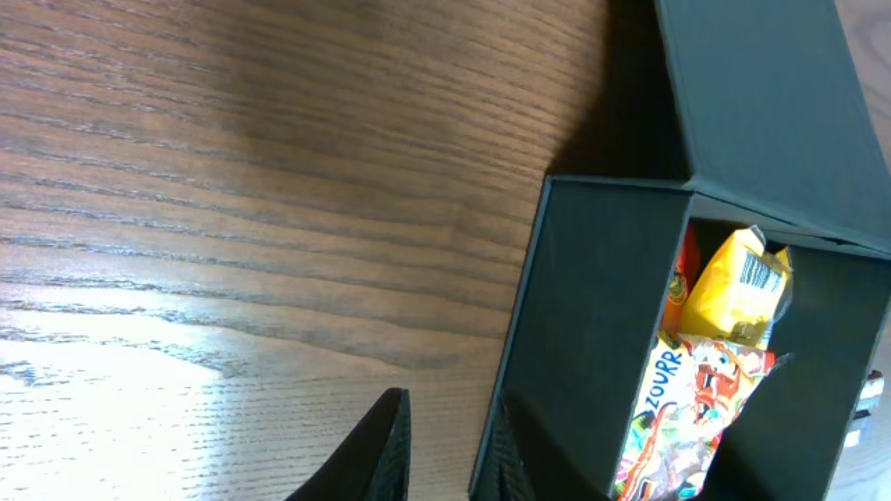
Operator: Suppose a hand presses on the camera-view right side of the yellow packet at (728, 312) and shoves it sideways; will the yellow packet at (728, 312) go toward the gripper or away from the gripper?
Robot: toward the gripper
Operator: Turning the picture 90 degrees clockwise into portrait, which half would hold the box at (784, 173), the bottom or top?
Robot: bottom
